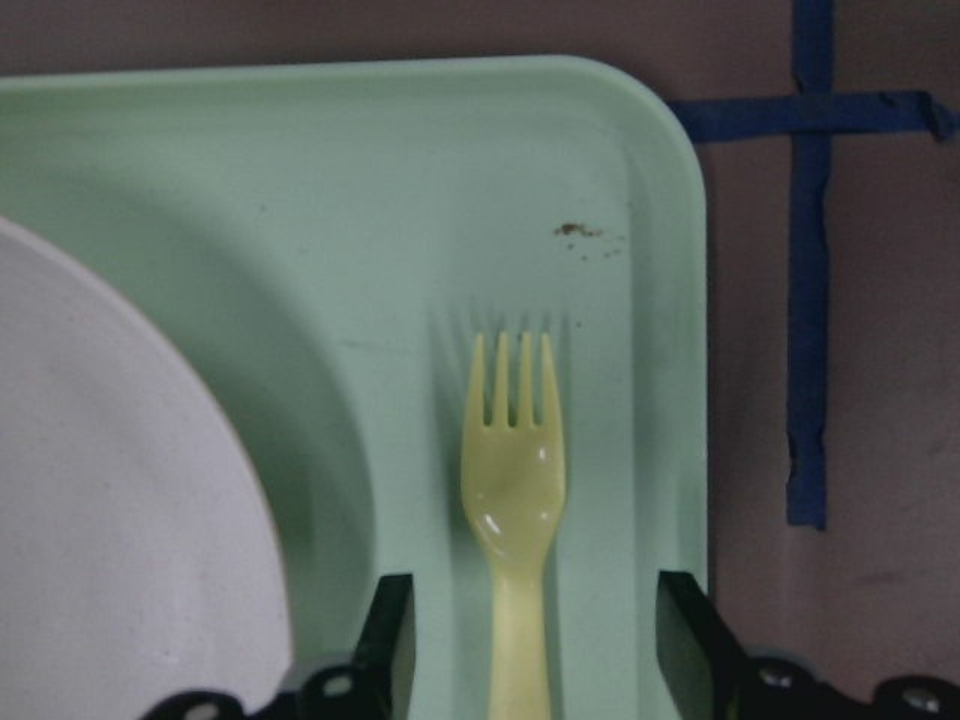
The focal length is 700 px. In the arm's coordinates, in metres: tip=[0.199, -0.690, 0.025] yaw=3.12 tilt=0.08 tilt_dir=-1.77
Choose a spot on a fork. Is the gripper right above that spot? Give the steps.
Fork: at (515, 495)
Where the gripper would land: (530, 590)
Error right in the image ≈ -0.004 m
Error up in the image ≈ 0.025 m
Image right, in the arm's axes = (cos(yaw), sin(yaw)) = (cos(3.12), sin(3.12)) = (-1.000, 0.022)
Image up, in the arm's axes = (-sin(yaw), cos(yaw)) = (-0.022, -1.000)
Move = error right × image right + error up × image up = -0.004 × (-1.000, 0.022) + 0.025 × (-0.022, -1.000) = (0.003, -0.025) m
Target = tip + move = (0.199, -0.690) + (0.003, -0.025) = (0.202, -0.715) m
Length of the move = √(0.003² + (-0.025)²) = 0.025 m
Lined up (within 0.02 m)? 0.025 ≥ 0.02, so no
